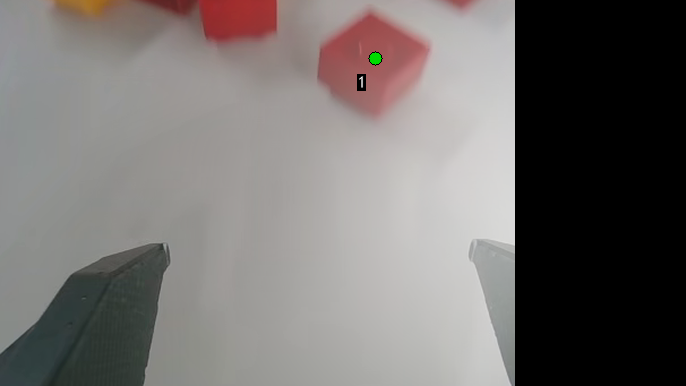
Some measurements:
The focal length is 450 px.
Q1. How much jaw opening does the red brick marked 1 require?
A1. 4.0 cm

